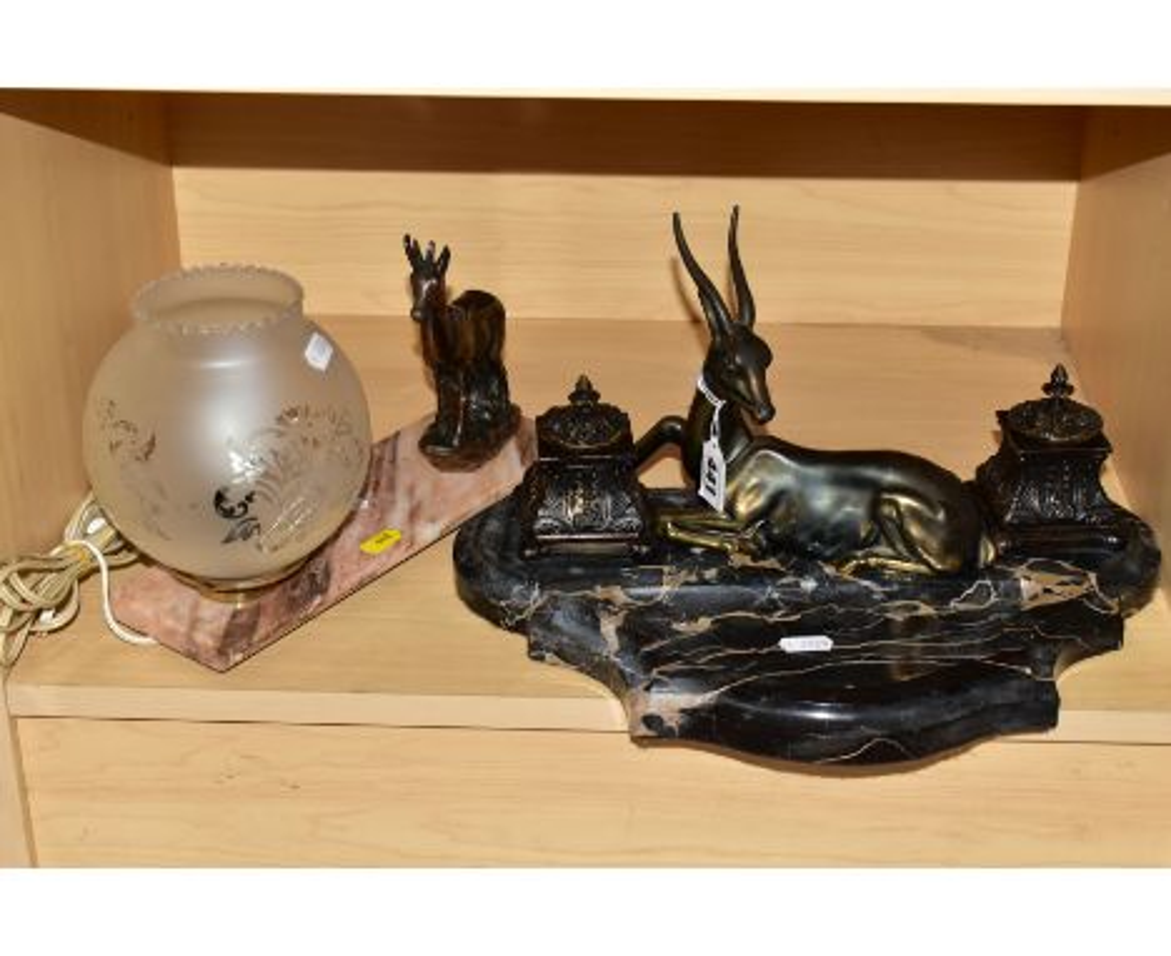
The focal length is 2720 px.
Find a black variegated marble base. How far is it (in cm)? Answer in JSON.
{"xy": [806, 639], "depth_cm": 152.1}
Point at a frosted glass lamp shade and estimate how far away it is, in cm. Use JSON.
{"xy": [226, 426], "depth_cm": 147.5}
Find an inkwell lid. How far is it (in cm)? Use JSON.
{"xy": [1054, 416], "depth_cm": 157.5}
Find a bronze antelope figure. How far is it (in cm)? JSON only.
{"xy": [799, 476], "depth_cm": 155.2}
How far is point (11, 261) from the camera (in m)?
1.522
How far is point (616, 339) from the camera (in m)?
1.862
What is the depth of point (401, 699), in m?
1.505
